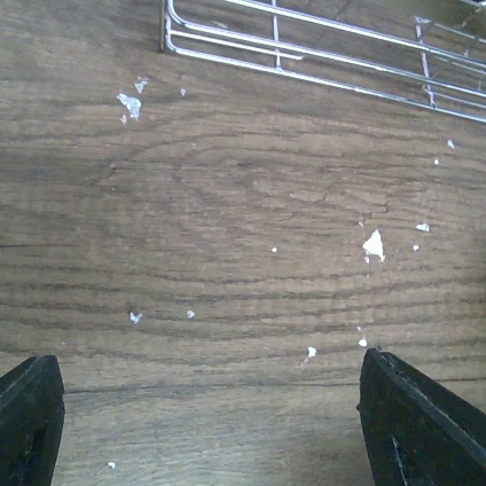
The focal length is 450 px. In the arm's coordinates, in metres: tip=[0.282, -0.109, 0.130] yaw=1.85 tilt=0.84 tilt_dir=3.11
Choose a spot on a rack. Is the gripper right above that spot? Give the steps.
Rack: pixel (339, 44)
Where the gripper would land: (125, 381)
Error right in the image ≈ 0.135 m
Error up in the image ≈ 0.220 m
Image right, in the arm's axes = (cos(yaw), sin(yaw)) = (cos(1.85), sin(1.85)) = (-0.276, 0.961)
Image up, in the arm's axes = (-sin(yaw), cos(yaw)) = (-0.961, -0.276)
Move = error right × image right + error up × image up = 0.135 × (-0.276, 0.961) + 0.220 × (-0.961, -0.276) = (-0.249, 0.069) m
Target = tip + move = (0.282, -0.109) + (-0.249, 0.069) = (0.033, -0.040) m
Length of the move = √((-0.249)² + 0.069²) = 0.258 m
Lined up (within 0.02 m)? 0.258 ≥ 0.02, so no
